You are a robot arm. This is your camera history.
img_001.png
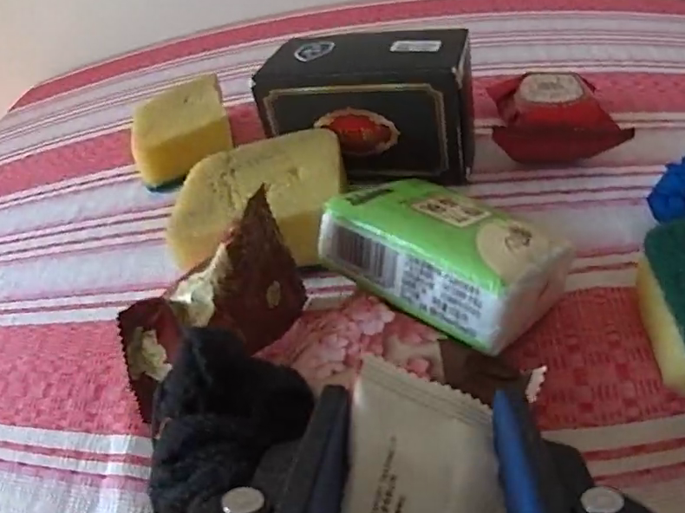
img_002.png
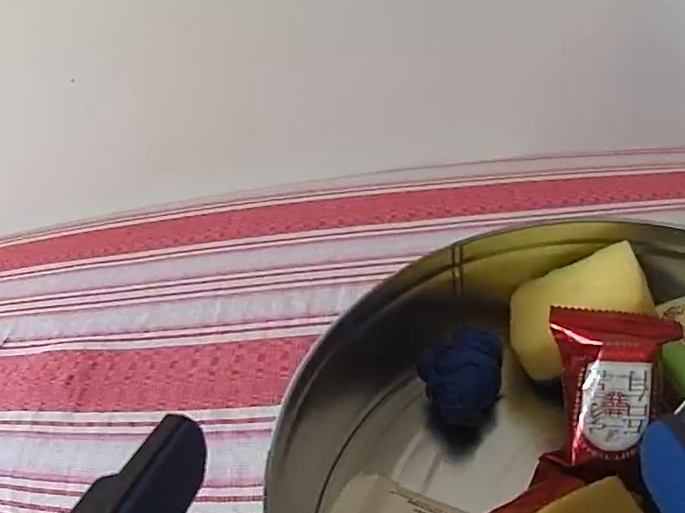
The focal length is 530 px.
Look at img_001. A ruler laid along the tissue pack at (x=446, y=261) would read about 0.075 m.
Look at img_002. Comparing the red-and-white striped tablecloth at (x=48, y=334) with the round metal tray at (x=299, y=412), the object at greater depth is the red-and-white striped tablecloth.
